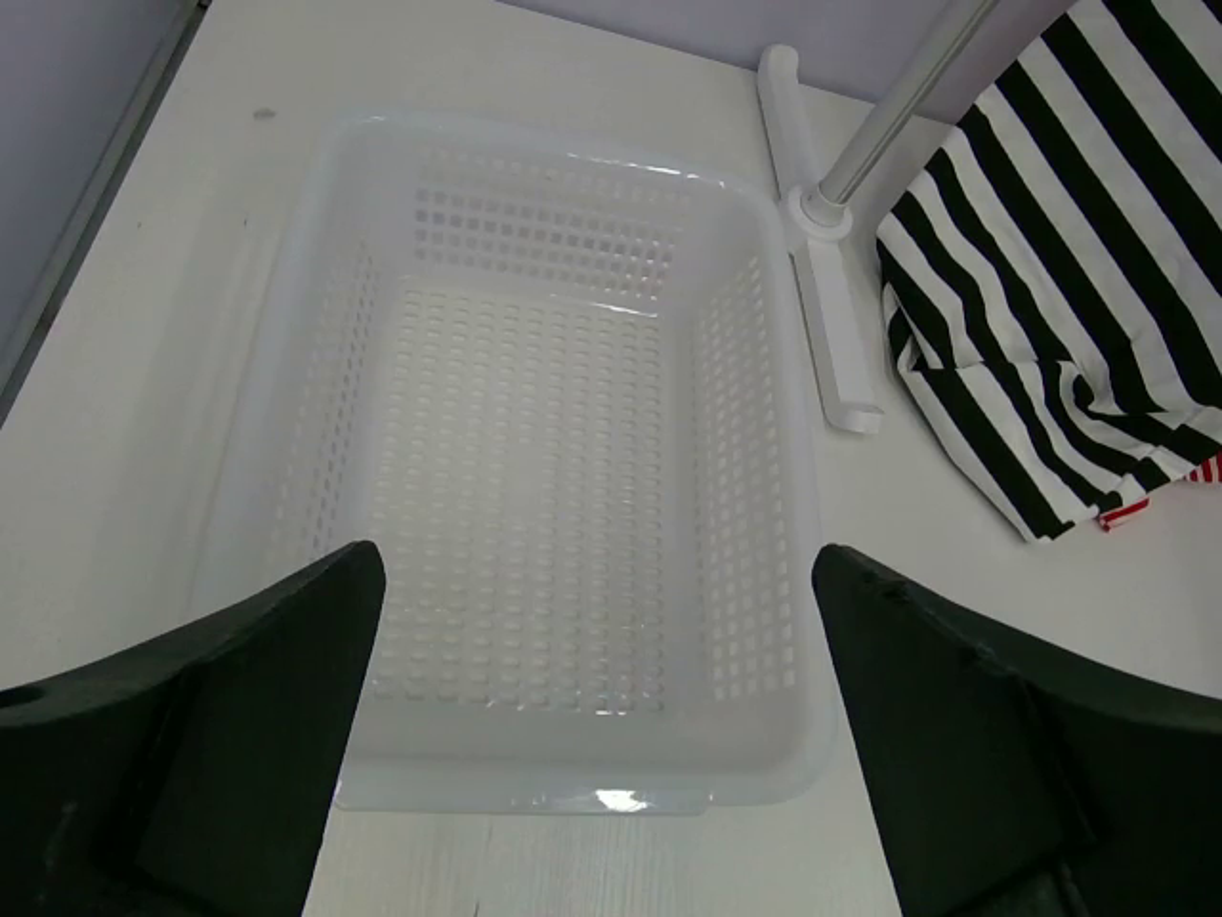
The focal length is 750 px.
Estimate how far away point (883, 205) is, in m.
0.63
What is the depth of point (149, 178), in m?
0.47
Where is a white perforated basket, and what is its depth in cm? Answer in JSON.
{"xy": [524, 377], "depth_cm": 47.2}
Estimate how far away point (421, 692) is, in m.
0.38
